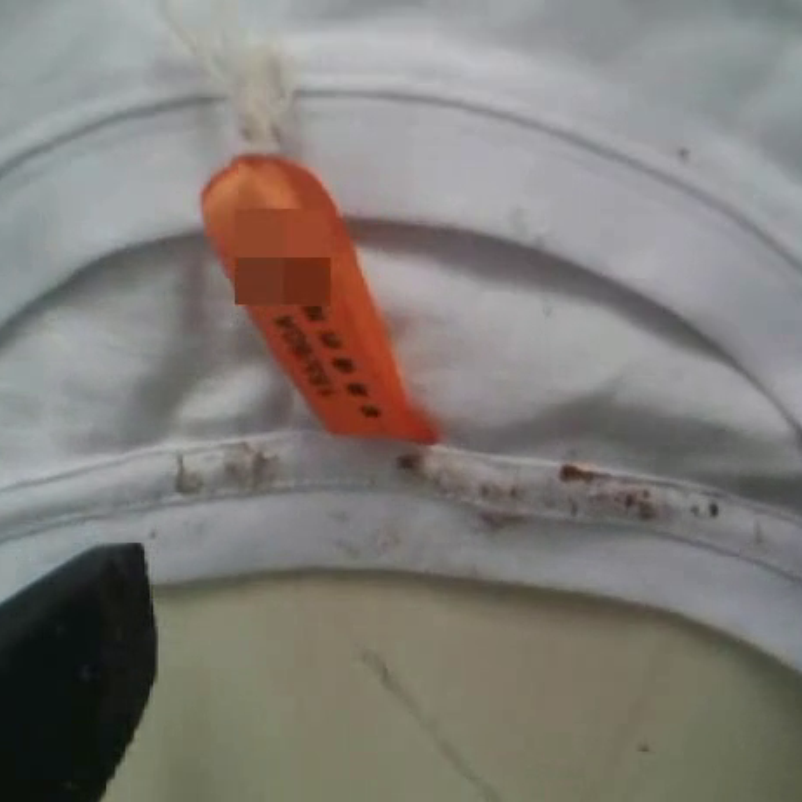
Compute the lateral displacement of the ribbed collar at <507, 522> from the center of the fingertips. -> right 0.2 cm
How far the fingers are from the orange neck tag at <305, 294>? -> about 5.4 cm
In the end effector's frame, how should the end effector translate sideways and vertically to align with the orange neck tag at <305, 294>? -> left 2.9 cm, then up 3.9 cm
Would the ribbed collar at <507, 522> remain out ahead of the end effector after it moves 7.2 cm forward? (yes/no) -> no
